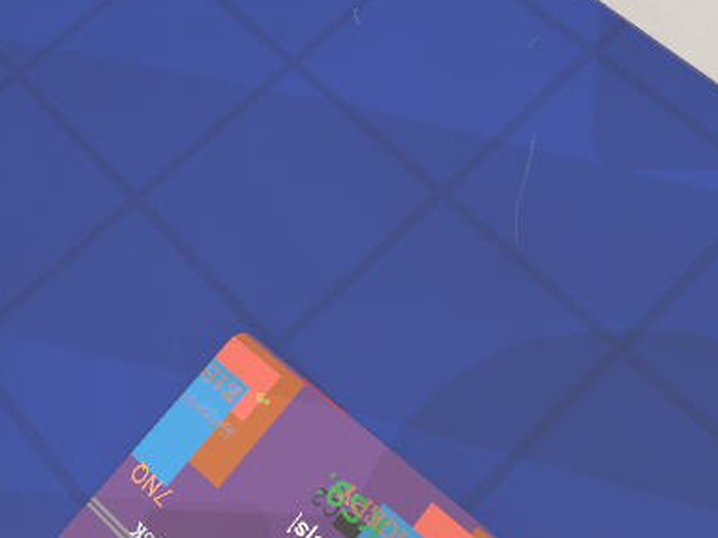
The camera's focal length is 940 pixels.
[request] Measured from the camera, is the card near (295, 508) farther than the point at (19, 27)? (yes/no)
[reply] no
[request] How much distance separates the camera from the point at (49, 418)? (Unit: millimeters) Digits only.
[reply] 184
[request] How far off is the card near (295, 508) from the point at (323, 437)? (Unit: millimeters) Digits only.
[reply] 14
[request] Can you tell how far the point at (381, 433) is from the camera? (Unit: millimeters) Digits only.
[reply] 178
[request] how far away is the point at (17, 267) from the camera in this shot
(Unit: millimeters) Digits only.
[reply] 196
